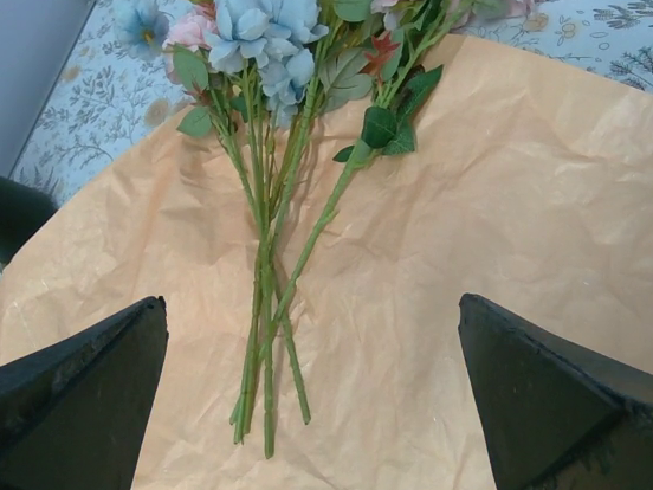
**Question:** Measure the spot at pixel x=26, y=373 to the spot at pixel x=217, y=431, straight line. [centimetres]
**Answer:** 34.9 cm

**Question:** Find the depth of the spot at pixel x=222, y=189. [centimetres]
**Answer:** 49.4 cm

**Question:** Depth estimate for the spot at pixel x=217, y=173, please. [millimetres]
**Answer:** 504 mm

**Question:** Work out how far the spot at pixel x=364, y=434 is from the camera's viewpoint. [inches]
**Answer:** 13.9 in

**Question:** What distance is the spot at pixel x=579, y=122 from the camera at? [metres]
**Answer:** 0.321 m

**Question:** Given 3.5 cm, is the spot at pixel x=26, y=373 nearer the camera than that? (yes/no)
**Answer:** No

